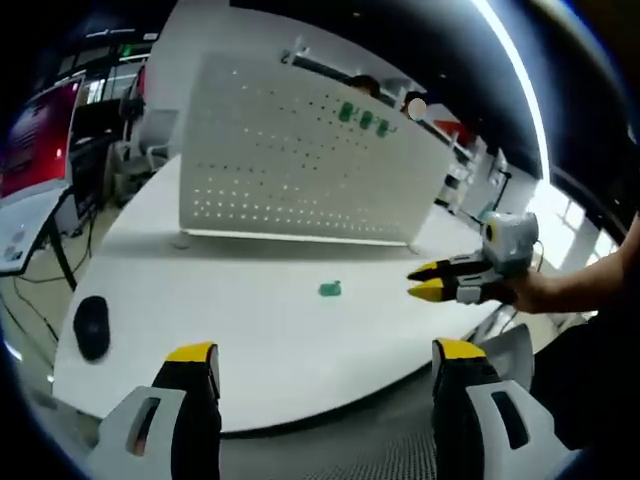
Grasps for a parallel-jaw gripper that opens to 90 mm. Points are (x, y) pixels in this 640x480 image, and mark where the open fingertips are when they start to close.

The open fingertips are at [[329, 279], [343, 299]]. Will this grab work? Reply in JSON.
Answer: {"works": true}

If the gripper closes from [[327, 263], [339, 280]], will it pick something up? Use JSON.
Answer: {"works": false, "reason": "misses"}

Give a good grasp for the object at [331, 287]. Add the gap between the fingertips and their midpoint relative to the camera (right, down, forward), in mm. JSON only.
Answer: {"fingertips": [[327, 277], [345, 301]], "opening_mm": 66, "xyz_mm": [24, 86, 404]}

